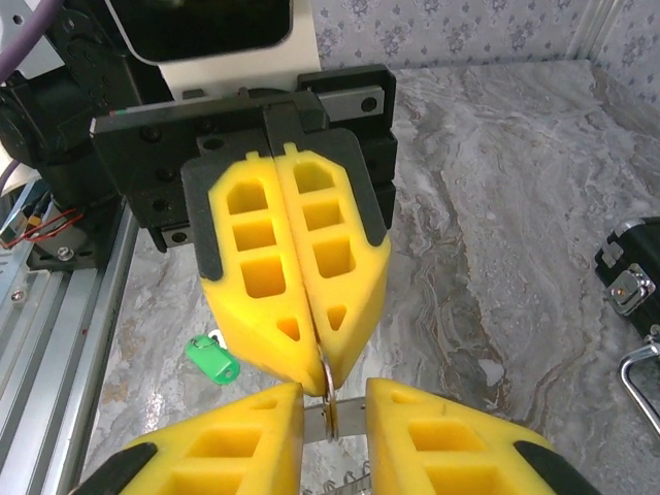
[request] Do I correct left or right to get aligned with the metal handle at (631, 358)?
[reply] right
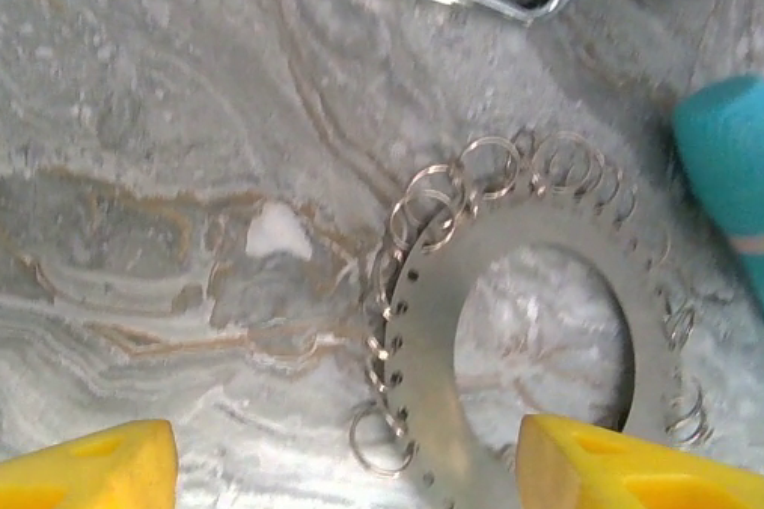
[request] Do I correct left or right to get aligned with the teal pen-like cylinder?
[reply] right
